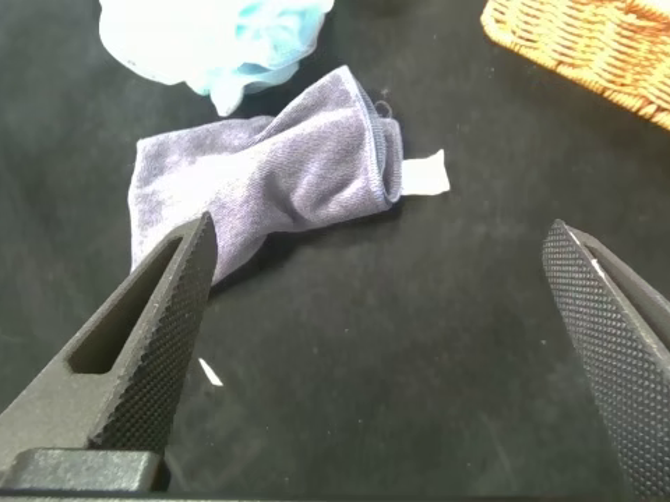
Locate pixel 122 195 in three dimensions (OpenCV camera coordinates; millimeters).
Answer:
(-151, -39, 324)

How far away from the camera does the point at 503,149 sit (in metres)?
0.264

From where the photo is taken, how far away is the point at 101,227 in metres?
0.316

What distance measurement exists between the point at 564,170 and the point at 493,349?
0.109m

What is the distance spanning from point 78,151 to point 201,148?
4.61 inches

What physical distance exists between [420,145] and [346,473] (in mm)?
190

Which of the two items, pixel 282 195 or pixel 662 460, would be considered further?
pixel 282 195

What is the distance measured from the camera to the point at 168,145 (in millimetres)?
310

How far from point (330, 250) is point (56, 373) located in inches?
7.75

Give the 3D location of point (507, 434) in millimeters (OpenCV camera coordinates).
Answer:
(80, 85, 207)

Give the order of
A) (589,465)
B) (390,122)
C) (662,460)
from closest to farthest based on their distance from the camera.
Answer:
(662,460) < (589,465) < (390,122)

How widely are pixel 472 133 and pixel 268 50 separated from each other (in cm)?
13.3

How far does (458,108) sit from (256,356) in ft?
0.637

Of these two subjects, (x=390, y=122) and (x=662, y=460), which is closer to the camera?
(x=662, y=460)

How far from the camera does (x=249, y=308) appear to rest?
26.6 cm

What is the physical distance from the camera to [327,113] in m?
0.271

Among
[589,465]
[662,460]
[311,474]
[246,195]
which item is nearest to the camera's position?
[662,460]

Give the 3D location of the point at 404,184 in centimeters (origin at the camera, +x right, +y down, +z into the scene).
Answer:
(4.1, -4.0, 27.1)

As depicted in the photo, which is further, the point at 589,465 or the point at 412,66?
the point at 412,66

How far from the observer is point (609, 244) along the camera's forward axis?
227 millimetres

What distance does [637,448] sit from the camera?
3.33 inches

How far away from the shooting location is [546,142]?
0.259 metres

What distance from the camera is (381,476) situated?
214mm
